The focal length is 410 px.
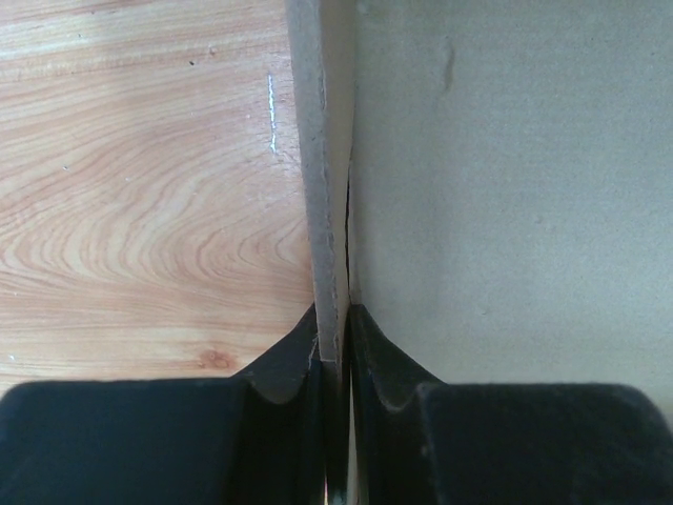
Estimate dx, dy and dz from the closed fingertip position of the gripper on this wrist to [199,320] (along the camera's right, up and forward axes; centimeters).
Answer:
(-5.6, -0.7, 1.2)

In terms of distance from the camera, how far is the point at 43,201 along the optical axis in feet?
0.46

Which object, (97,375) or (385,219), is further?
(97,375)

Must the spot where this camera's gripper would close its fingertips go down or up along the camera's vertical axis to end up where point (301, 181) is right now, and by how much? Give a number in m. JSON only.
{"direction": "up", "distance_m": 0.042}

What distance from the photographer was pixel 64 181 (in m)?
0.14

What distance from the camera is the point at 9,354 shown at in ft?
0.59

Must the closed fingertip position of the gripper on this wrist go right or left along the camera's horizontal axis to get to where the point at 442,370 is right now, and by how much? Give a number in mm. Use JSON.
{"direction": "right", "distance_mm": 40}

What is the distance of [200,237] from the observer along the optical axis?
0.470ft

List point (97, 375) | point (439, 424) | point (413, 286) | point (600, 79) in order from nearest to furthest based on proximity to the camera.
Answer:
point (439, 424)
point (600, 79)
point (413, 286)
point (97, 375)

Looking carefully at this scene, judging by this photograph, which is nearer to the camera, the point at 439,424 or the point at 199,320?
the point at 439,424

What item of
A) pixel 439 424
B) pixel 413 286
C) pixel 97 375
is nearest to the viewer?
pixel 439 424

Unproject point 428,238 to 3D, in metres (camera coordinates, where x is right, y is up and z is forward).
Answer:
(0.028, 0.006, 0.133)

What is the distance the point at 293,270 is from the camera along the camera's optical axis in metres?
0.15

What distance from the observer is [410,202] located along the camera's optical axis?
0.13m

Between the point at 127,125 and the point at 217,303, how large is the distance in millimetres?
69

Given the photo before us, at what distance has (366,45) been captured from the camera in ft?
0.35

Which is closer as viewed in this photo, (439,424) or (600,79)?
(439,424)

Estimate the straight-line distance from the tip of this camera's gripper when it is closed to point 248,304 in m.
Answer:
0.04

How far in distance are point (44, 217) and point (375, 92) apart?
0.405ft

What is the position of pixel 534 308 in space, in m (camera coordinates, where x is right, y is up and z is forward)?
(0.067, -0.018, 0.144)

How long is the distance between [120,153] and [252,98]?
4.8cm

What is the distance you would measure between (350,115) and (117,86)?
0.231 feet

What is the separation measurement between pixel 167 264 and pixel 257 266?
0.03 meters

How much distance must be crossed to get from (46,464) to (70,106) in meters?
0.13

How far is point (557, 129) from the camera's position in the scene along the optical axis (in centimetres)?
11.4

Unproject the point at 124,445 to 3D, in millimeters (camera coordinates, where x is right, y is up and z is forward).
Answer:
(-17, -15, 31)

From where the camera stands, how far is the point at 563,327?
0.15 metres
